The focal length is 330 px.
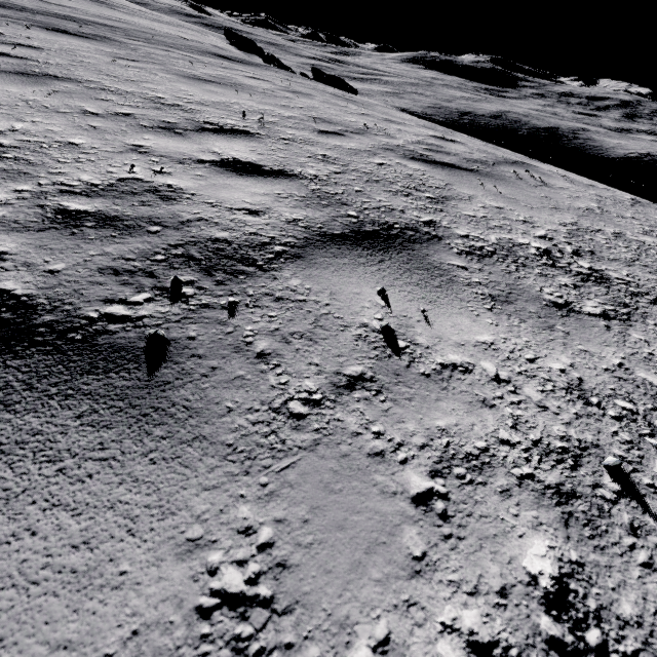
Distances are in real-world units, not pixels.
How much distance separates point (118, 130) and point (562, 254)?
3.28 meters

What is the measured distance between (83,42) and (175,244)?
24.9ft

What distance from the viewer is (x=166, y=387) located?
0.86 m

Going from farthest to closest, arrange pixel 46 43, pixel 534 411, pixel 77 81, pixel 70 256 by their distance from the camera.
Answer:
1. pixel 46 43
2. pixel 77 81
3. pixel 70 256
4. pixel 534 411

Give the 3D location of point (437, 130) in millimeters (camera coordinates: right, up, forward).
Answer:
(2466, 4458, 7410)

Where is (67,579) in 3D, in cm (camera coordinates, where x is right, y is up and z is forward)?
(-44, -42, 55)

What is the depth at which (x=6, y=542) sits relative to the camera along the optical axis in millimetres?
571

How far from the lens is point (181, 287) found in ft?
3.89

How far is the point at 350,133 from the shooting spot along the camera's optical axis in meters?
4.06

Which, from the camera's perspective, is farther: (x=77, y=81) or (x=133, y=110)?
(x=77, y=81)

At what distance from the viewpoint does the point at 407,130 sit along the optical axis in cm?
507

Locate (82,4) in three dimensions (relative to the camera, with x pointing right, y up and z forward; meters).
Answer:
(-12.82, 16.88, 17.12)

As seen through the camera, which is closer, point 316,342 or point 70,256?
point 316,342

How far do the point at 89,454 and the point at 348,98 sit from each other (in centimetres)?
980

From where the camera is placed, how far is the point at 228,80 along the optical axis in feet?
18.5

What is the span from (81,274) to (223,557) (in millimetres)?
1048

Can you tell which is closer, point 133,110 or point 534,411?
point 534,411

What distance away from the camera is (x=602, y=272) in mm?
2064

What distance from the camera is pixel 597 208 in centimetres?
342

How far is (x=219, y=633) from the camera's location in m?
0.53

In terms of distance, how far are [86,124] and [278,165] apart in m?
1.43

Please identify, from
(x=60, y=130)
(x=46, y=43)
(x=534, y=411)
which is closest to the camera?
(x=534, y=411)

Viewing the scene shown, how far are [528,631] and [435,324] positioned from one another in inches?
35.6
